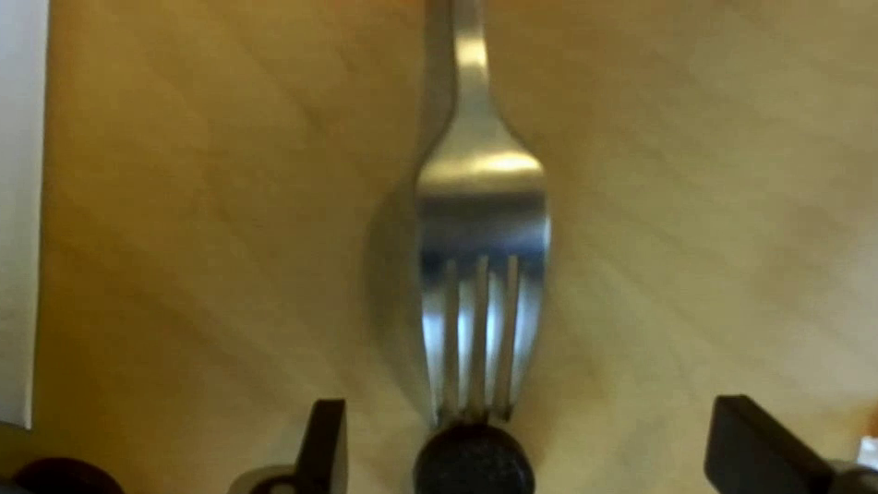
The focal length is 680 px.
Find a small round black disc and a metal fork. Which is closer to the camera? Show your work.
Small round black disc: pixel (471, 474), depth ≈ 16.9 cm
Metal fork: pixel (479, 181), depth ≈ 13.0 cm
Comparison: 13.0 < 16.9
Answer: metal fork
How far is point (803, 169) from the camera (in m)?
0.147
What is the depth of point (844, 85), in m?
0.140
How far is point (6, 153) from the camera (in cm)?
13.9
